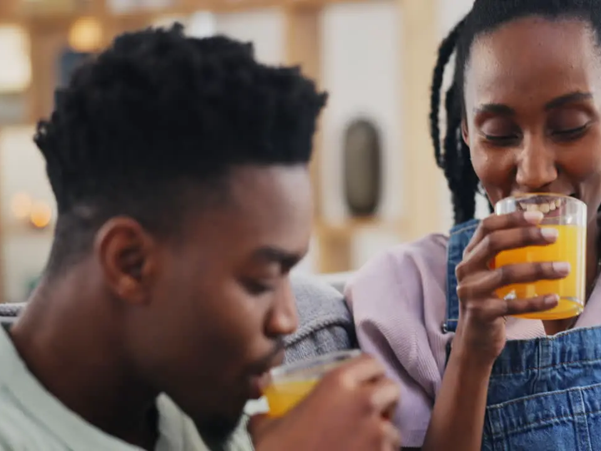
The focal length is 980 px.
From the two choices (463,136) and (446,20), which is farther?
(446,20)

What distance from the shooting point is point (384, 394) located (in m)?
1.02

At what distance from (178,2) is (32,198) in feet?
4.41

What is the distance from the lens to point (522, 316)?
1.44 m

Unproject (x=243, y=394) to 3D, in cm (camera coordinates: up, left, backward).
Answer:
(-19, 6, -109)

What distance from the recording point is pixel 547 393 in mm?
1548

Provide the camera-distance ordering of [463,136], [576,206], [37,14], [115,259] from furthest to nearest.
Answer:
[37,14] → [463,136] → [576,206] → [115,259]

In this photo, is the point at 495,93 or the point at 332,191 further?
the point at 332,191

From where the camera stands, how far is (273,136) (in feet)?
3.52

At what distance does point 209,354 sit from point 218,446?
281 mm

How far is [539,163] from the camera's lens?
4.83 ft

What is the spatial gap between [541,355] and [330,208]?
319 cm

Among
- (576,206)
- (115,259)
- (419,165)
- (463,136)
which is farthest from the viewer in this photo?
(419,165)

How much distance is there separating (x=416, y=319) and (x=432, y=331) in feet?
0.11

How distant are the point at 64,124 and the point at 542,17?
2.68 ft

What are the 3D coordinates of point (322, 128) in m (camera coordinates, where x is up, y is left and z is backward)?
(0.42, -0.10, -4.28)

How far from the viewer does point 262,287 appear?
1.06 meters

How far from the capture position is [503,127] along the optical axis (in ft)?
5.04

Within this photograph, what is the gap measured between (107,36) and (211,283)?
363 centimetres

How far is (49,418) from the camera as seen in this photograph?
1.04 m

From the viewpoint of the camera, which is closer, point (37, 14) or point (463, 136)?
point (463, 136)

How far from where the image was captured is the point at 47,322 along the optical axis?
1.07 metres

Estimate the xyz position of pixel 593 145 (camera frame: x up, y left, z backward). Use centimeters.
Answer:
(12, -46, -151)
